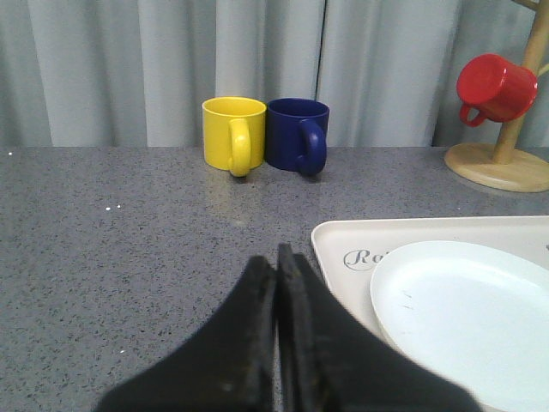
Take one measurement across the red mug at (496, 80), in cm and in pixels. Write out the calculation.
True size ≈ 8.7 cm
Edges: (493, 54), (501, 122)
Size in pixels = √((501 - 493)² + (122 - 54)²) = 68 px
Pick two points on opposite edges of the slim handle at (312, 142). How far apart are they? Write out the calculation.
True size ≈ 7.2 cm
Edges: (310, 175), (314, 121)
Size in pixels = √((314 - 310)² + (175 - 121)²) = 54 px
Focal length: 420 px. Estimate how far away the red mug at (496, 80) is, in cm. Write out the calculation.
Depth = focal length × true size / size in pixels = 420 × 8.7 / 68 = 53.7 cm
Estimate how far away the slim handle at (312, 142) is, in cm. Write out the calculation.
Depth = focal length × true size / size in pixels = 420 × 7.2 / 54 = 56.0 cm
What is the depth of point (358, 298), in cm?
36.5
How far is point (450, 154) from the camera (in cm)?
64.3
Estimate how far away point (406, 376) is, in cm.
6.3
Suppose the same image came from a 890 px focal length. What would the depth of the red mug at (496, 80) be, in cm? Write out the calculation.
Depth = focal length × true size / size in pixels = 890 × 8.7 / 68 = 113.9 cm
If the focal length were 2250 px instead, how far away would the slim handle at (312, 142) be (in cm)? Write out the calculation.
Depth = focal length × true size / size in pixels = 2250 × 7.2 / 54 = 300.0 cm
